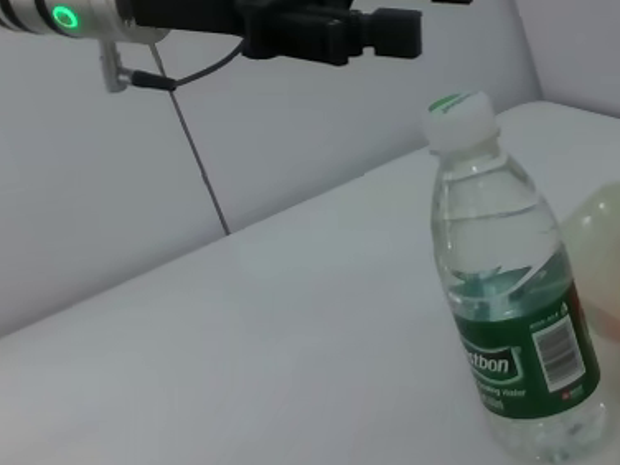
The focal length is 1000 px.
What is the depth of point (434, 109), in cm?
44.6
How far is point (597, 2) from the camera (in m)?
0.84
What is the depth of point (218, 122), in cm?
91.6
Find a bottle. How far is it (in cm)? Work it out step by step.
Pixel: (518, 314)
Edges: (450, 95), (563, 459)
Size in the image = √((563 − 450)² + (459 − 95)²) = 381 px
True size ≈ 18.0 cm
Distance from the camera = focal length × true size ÷ size in the image = 1000 × 18.0 ÷ 381 = 47.2 cm
